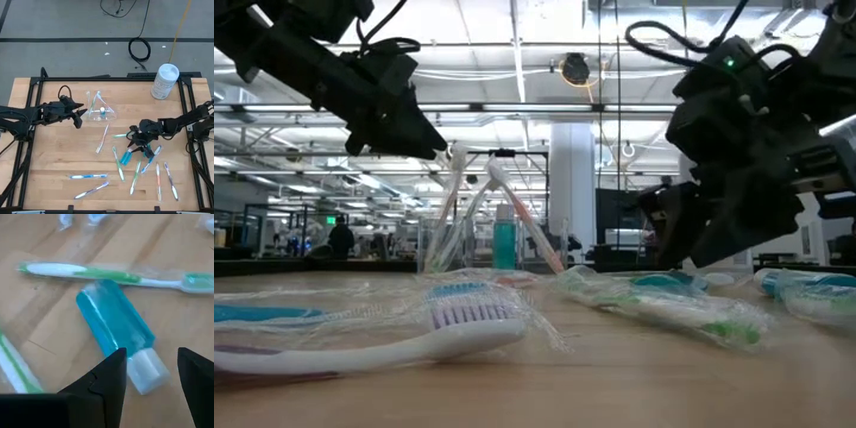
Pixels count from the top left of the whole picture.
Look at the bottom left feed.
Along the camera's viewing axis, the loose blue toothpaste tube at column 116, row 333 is 129 mm out.
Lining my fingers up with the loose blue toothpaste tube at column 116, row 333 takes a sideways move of 22 mm to the left.
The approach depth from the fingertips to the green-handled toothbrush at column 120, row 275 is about 79 mm.
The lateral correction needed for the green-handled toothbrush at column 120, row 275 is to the left.
